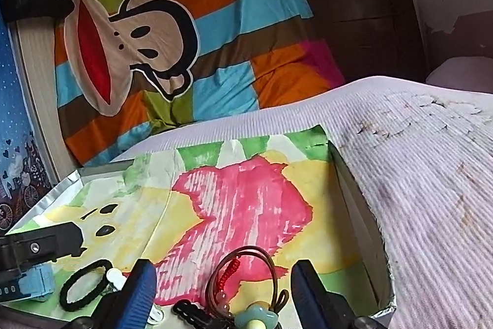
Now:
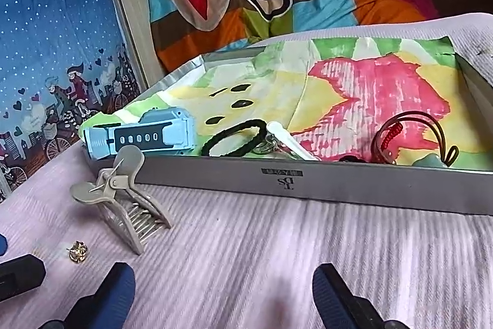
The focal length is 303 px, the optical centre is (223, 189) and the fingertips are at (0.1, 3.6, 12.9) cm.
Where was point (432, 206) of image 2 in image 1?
out of view
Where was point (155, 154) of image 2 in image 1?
[12, 307]
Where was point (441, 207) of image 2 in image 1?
out of view
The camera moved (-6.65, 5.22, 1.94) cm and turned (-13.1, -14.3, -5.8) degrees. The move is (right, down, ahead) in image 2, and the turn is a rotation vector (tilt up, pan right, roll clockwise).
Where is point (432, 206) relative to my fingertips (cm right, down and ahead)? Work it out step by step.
Same point in image 1: out of view, so can't triangulate
Depth ≈ 14.0 cm
Right of the camera ≈ 11.7 cm
Down from the camera ≈ 0.9 cm
Offset = (right, down, depth) - fingertips = (11.7, 0.9, 14.0) - (0.1, 3.6, 12.9) = (11.6, -2.7, 1.1) cm
Is that point where the fingertips would close? no
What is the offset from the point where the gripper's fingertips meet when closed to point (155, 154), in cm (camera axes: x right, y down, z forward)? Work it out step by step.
Same point in image 1: (12, 307)
Lens distortion: too large to triangulate
Depth ≈ 20.3 cm
Right of the camera = (x - centre x) * depth / focal length = (155 - 223) * 20.3 / 303 = -4.6 cm
Down from the camera = (y - centre y) * depth / focal length = (154 - 189) * 20.3 / 303 = -2.3 cm
Offset = (right, down, depth) - fingertips = (-4.6, -2.3, 20.3) - (0.1, 3.6, 12.9) = (-4.7, -5.9, 7.4) cm
Is that point where the fingertips would close? no
